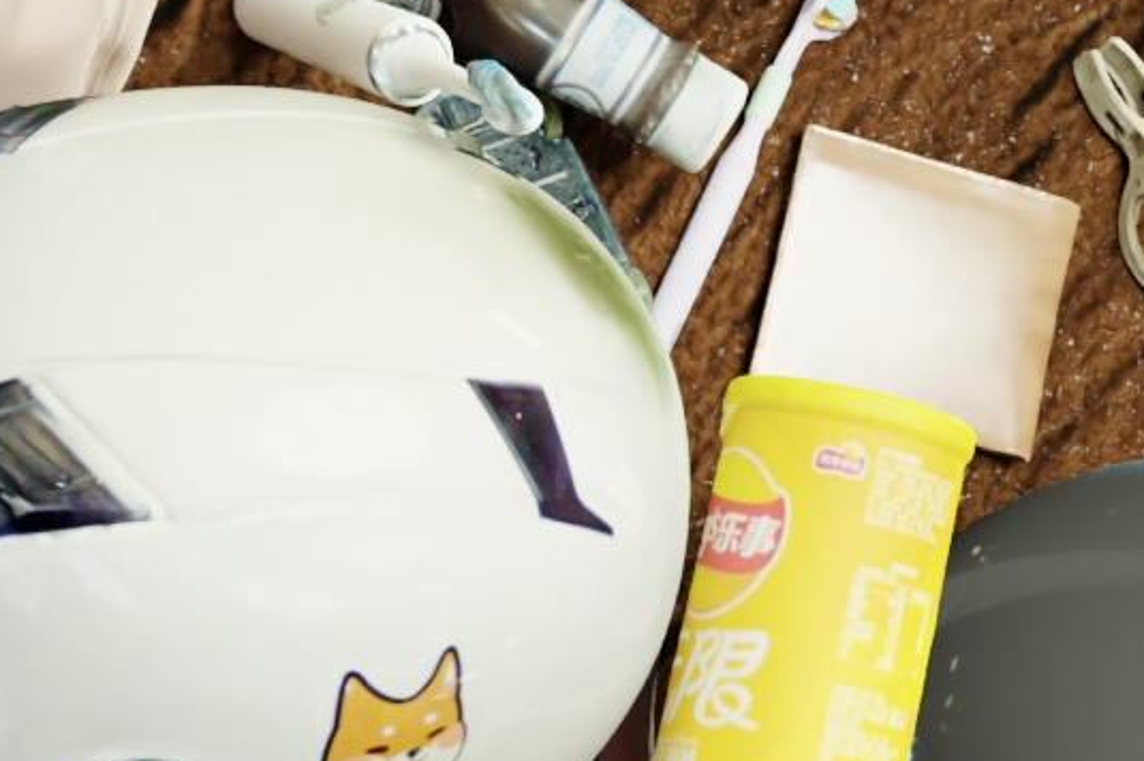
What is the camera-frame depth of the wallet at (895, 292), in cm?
72.4
